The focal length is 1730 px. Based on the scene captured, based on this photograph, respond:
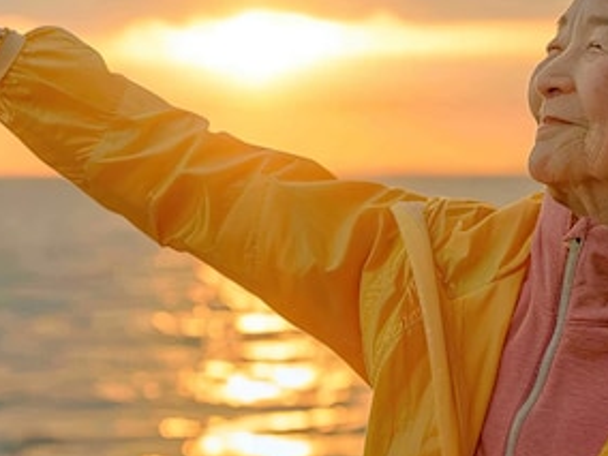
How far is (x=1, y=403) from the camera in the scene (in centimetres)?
1842

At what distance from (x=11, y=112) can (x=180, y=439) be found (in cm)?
1348

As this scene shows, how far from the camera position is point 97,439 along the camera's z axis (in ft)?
52.4

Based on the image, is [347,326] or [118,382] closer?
[347,326]

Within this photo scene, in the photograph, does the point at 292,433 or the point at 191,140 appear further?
the point at 292,433

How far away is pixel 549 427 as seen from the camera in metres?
2.14

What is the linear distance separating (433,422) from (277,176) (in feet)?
1.36

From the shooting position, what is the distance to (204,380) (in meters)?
20.2

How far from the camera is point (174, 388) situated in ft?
64.0

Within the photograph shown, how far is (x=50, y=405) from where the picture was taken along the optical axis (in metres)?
18.2

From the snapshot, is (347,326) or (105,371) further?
(105,371)

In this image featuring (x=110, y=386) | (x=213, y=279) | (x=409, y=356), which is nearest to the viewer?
(x=409, y=356)

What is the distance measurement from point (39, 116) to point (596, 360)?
0.87 m

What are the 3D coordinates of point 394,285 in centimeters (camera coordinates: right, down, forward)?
(12, 8, 226)

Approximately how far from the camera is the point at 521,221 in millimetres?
2330

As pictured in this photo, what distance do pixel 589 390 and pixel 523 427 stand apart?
0.10m

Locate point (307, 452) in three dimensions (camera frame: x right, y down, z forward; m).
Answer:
(0.03, 1.91, 14.72)

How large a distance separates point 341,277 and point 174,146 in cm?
31

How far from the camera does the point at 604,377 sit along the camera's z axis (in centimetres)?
216

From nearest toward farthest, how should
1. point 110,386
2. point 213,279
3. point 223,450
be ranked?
point 223,450
point 110,386
point 213,279

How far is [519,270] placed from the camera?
7.48ft

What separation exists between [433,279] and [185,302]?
28620mm

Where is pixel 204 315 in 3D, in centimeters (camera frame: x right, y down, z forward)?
(-164, 145, 2867)
